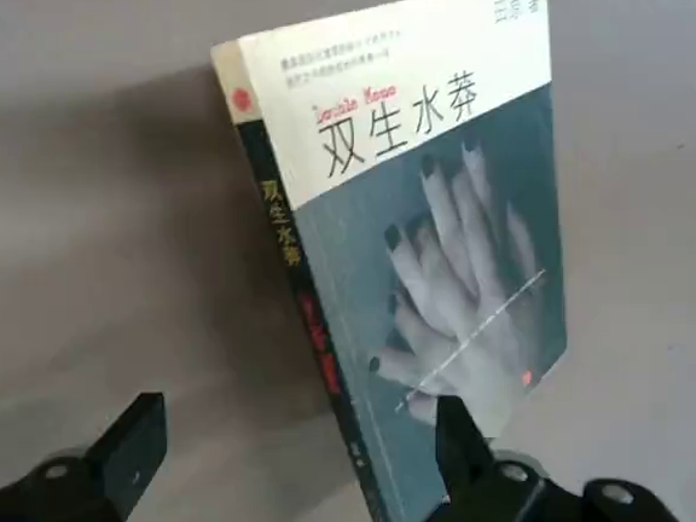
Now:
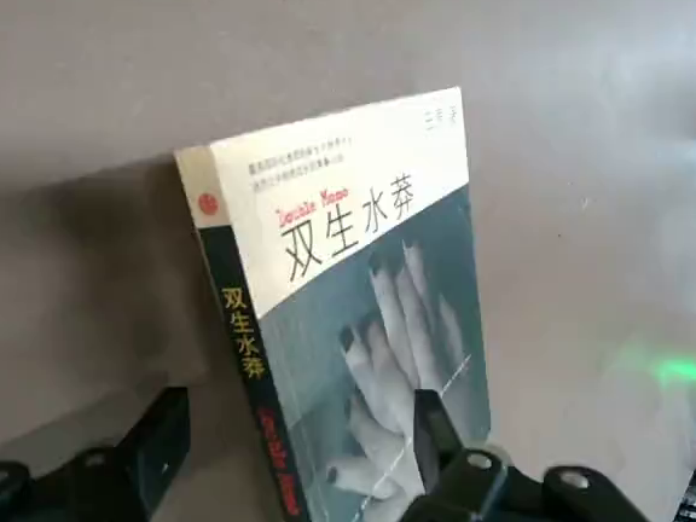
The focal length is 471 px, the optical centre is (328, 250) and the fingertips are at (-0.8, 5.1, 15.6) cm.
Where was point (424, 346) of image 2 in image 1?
[485, 252]
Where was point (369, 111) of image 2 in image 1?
[424, 2]
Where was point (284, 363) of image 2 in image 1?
[322, 253]
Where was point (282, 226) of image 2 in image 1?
[319, 123]
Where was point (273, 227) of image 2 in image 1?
[309, 123]
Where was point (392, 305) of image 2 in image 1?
[446, 208]
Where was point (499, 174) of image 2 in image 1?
[596, 73]
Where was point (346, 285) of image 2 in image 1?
[392, 185]
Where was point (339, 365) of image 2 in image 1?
[383, 262]
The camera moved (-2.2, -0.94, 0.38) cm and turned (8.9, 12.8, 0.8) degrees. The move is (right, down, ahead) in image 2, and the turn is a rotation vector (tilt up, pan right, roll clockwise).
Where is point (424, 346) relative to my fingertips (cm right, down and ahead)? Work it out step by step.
Same point in image 1: (485, 252)
Lens distortion: small
Corrected for the turn = (485, 252) rotated by (-8.9, -12.8, -0.8) degrees = (376, 323)
Parallax in x = 376 - 424 = -48 px
Pixels from centre = 376 - 328 = 48 px
Depth = (focal length * move right - pixels from centre * move ahead) / parallax = (471 * (-2.2) - 48 * 0.38) / (-48) = (-1036.2 - 18.24) / (-48) = -1054.44 / (-48) = 22.0 cm
Right of the camera = (x - centre x) * depth / focal length = (424 - 328) * 22.0 / 471 = 4.5 cm
Down from the camera = (y - centre y) * depth / focal length = (346 - 250) * 22.0 / 471 = 4.5 cm
Offset = (right, down, depth) - fingertips = (4.5, 4.5, 22.0) - (-0.8, 5.1, 15.6) = (5.3, -0.6, 6.4) cm
Would closing now pinch that exact spot? no
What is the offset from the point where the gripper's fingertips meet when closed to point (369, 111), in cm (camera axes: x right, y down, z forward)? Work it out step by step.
Same point in image 1: (424, 2)
Lens distortion: small
Corrected for the turn = (424, 2) rotated by (-8.9, -12.8, -0.8) degrees = (312, 92)
Parallax in x = 312 - 369 = -57 px
Pixels from centre = 312 - 328 = -16 px
Depth = (focal length * move right - pixels from centre * move ahead) / parallax = (471 * (-2.2) - (-16) * 0.38) / (-57) = (-1036.2 - (-6.08)) / (-57) = -1030.12 / (-57) = 18.1 cm
Right of the camera = (x - centre x) * depth / focal length = (369 - 328) * 18.1 / 471 = 1.6 cm
Down from the camera = (y - centre y) * depth / focal length = (111 - 250) * 18.1 / 471 = -5.3 cm
Offset = (right, down, depth) - fingertips = (1.6, -5.3, 18.1) - (-0.8, 5.1, 15.6) = (2.4, -10.4, 2.5) cm
Would closing now pinch that exact spot? no
